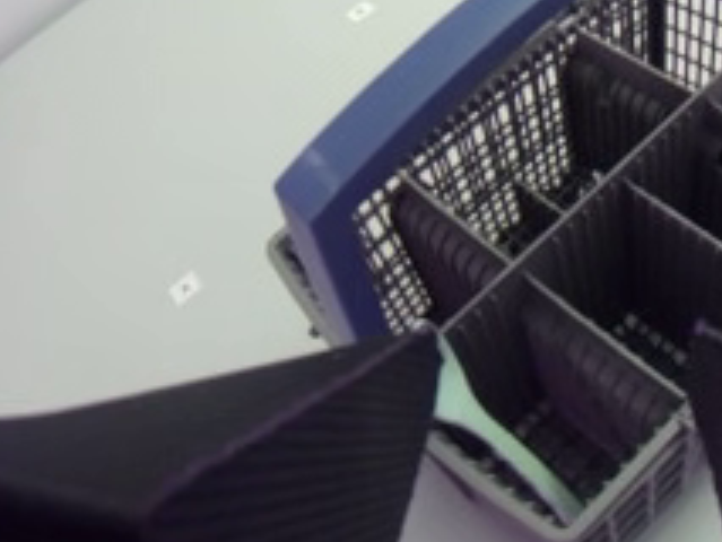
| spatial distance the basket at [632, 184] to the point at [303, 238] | 13.6 centimeters |
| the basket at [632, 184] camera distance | 25.3 centimeters |
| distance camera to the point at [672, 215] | 24.2 centimeters |
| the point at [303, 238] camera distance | 17.1 centimeters |
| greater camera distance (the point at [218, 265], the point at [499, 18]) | The point at [218, 265] |
